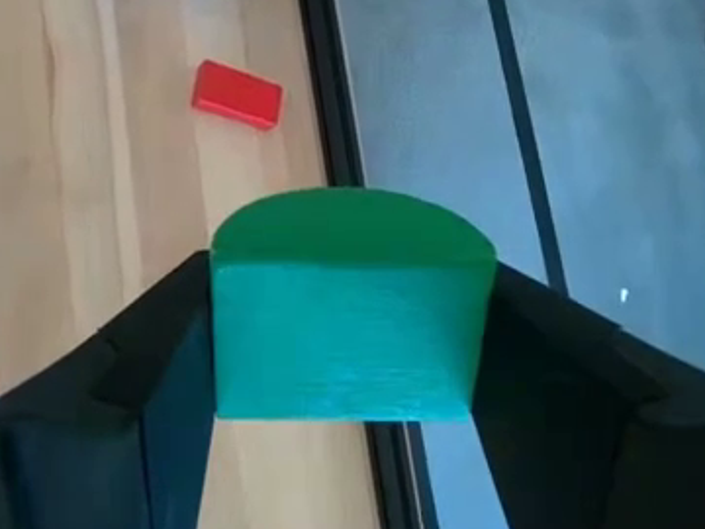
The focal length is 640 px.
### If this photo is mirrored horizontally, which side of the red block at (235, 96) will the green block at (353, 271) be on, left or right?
left

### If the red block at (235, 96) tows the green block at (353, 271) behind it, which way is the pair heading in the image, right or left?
left

